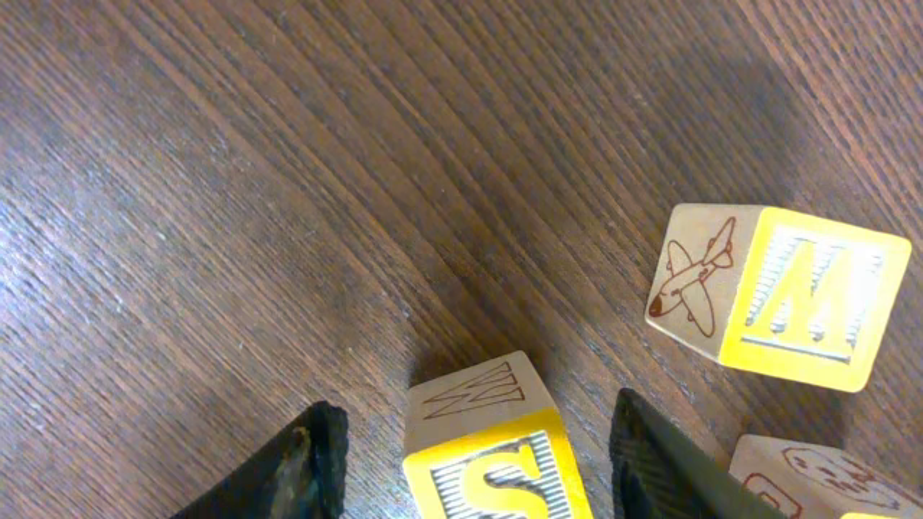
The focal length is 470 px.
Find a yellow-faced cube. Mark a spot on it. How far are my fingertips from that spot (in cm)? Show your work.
Where the fingertips would meet: at (457, 426), depth ≈ 9.5 cm
Yellow-faced cube: at (488, 454), depth ≈ 8.4 cm
Ahead = object depth - fingertip depth = 8.4 - 9.5 = -1.1 cm
Right of the fingertips ≈ 0.6 cm
Down from the fingertips ≈ 0.1 cm
Distance = sqrt(ahead^2 + right^2 + down^2) = sqrt((-1.1)^2 + 0.6^2 + 0.1^2) = 1.3 cm
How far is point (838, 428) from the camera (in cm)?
12.2
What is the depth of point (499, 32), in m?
0.10
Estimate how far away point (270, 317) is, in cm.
11.0
